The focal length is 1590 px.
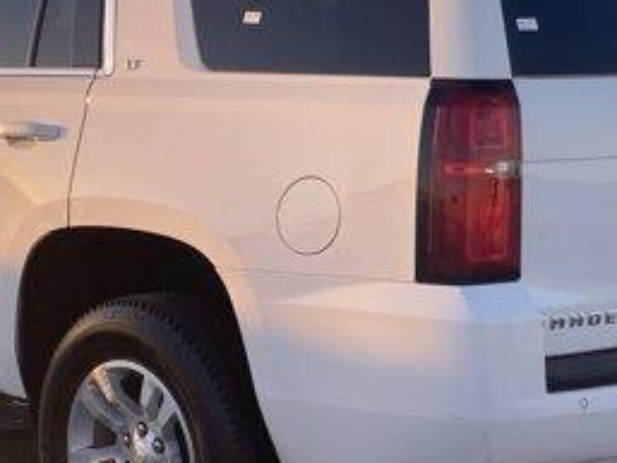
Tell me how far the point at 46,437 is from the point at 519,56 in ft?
5.83

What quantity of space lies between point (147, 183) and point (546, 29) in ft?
3.62

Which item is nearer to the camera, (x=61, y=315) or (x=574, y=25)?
(x=574, y=25)

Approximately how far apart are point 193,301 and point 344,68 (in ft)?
2.60

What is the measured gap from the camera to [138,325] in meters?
4.20

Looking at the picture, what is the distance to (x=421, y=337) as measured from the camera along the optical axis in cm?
360

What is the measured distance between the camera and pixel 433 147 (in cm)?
361

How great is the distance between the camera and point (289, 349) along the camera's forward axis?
3853 mm

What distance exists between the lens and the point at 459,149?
3.60m

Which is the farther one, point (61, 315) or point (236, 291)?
point (61, 315)

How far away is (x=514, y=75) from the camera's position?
3697 millimetres

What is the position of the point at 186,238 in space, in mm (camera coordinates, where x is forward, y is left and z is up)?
(4068, 314, -18)

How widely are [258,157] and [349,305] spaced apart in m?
0.46

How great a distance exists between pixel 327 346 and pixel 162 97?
867mm

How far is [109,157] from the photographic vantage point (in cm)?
426

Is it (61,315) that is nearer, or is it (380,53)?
(380,53)

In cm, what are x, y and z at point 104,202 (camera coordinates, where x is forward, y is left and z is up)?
(426, 55, 8)

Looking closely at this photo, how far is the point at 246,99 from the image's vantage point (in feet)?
13.1

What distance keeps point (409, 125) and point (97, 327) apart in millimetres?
1154

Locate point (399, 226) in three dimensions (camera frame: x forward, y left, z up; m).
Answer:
(3.64, -0.21, 0.01)

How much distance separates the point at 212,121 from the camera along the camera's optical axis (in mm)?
4027
